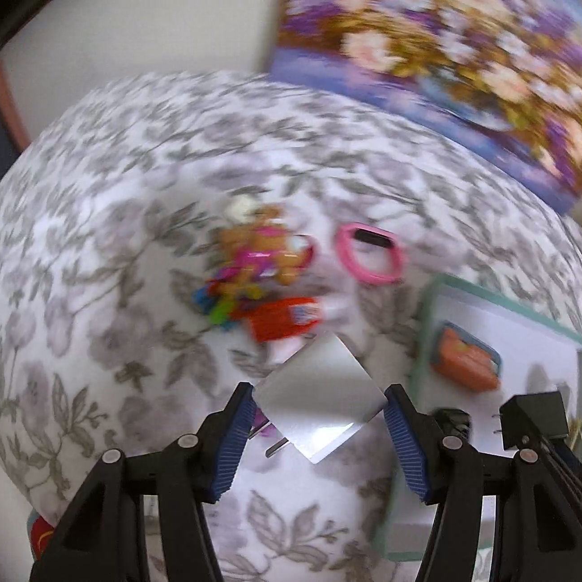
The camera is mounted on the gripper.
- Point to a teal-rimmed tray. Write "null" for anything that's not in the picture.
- 509,305
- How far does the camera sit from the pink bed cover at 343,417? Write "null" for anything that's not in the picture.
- null
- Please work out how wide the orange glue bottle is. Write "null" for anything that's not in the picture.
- 3 centimetres
